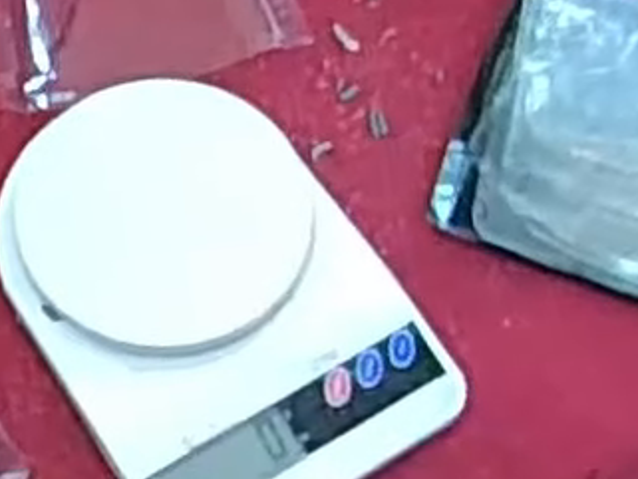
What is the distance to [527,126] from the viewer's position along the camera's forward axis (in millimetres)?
601

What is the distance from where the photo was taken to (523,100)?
24.07 inches

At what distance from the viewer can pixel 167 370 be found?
1.720 ft

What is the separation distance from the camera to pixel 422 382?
0.542 metres

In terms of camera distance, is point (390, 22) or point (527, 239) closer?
point (527, 239)

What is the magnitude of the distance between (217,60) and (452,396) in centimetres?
17.1

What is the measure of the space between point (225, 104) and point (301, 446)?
0.138m

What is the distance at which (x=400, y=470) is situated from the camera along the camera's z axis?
534 mm

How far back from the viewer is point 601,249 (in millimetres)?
574

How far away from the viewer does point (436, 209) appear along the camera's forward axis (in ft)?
1.894

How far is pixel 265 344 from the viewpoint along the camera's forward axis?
1.756ft

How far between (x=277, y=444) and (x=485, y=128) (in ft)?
0.551

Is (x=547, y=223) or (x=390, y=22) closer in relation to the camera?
(x=547, y=223)

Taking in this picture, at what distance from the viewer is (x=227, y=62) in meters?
0.600

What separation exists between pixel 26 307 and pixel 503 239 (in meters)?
0.187

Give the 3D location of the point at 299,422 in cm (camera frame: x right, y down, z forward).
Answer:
(-0.8, 6.7, 53.0)

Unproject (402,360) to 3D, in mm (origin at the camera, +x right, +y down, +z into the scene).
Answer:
(30, 45, 542)

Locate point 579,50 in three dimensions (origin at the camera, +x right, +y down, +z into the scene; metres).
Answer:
(0.111, -0.082, 0.628)

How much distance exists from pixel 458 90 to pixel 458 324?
0.380 ft

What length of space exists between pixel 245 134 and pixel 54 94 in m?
0.082
